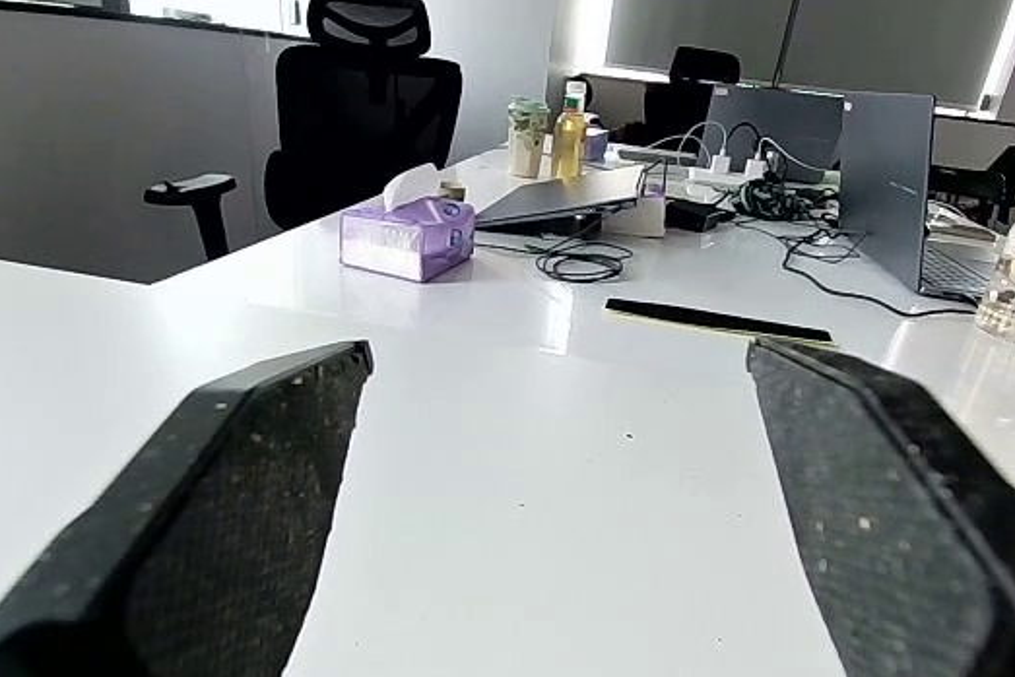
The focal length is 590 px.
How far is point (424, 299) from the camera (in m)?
0.544
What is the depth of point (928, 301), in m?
0.713
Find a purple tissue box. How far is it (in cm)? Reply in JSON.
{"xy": [414, 241], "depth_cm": 56.8}
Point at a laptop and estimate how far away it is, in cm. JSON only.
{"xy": [893, 225], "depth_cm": 78.2}
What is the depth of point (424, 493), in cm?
30.3
